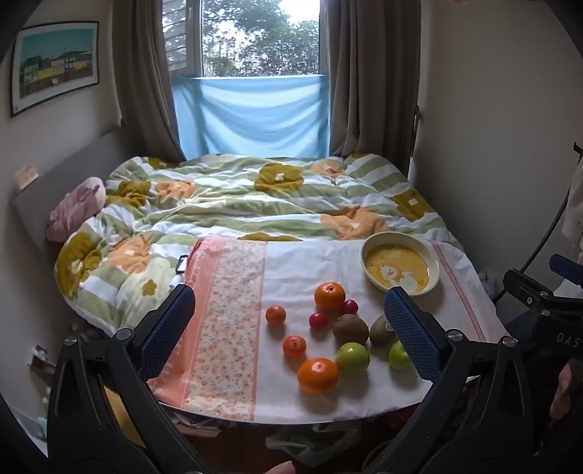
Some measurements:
depth diff the spot at pixel (319, 176) - the spot at pixel (290, 315) ... 0.711m.
the spot at pixel (325, 103) z-depth ... 1.430m.
the spot at pixel (172, 168) range from camera ... 1.374m.
the spot at pixel (456, 221) distance from viewpoint ... 0.999m.
sensor-to-spot at pixel (428, 387) distance ... 0.246m.
the spot at pixel (378, 97) depth value ... 1.152m.
the spot at pixel (428, 387) to the spot at pixel (378, 97) dist ... 1.422m.
spatial distance the spot at pixel (172, 168) to the spot at pixel (290, 315) ... 1.393m.
